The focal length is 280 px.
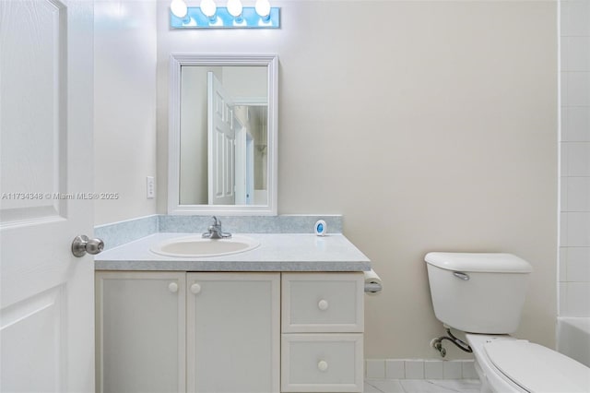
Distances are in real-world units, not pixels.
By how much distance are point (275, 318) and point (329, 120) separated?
1.01 metres

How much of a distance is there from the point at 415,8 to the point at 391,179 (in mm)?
899

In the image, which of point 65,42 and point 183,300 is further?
point 183,300

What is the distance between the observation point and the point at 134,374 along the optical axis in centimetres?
95

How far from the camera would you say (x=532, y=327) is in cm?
149

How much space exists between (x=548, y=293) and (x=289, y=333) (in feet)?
4.75

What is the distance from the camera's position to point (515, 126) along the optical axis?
4.82 ft

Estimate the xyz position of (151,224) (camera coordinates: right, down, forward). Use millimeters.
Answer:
(-715, 140, 1412)

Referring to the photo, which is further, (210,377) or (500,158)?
(500,158)

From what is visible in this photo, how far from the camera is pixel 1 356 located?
55cm

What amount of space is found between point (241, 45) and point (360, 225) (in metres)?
1.14

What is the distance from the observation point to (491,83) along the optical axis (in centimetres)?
147

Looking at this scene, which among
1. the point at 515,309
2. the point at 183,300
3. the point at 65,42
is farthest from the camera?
the point at 515,309

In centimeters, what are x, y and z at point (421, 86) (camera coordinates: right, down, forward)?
(66, -58, 148)

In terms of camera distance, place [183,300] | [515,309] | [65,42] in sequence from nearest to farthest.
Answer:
1. [65,42]
2. [183,300]
3. [515,309]

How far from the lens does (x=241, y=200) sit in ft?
4.94

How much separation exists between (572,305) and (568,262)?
225 millimetres

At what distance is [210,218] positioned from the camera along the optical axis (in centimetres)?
148

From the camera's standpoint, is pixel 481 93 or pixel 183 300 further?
pixel 481 93

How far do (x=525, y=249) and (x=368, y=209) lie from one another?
2.75 ft

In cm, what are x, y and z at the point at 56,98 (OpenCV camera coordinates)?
(-56, -23, 67)

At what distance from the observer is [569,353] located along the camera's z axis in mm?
1447

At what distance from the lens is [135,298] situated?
950mm
